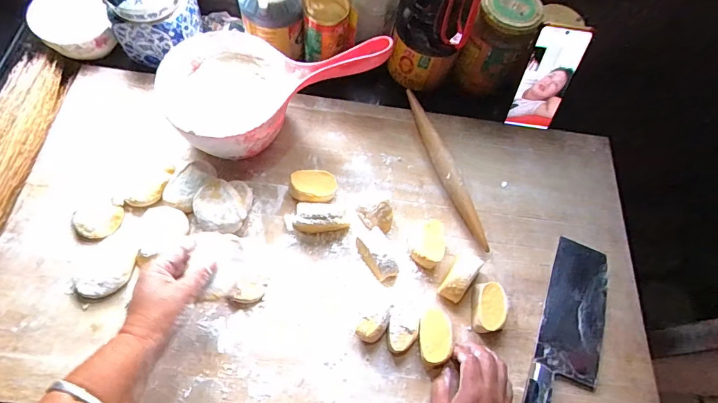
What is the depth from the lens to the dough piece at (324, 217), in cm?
52.0
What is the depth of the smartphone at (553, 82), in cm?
58.1
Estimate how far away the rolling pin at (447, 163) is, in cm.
57.2
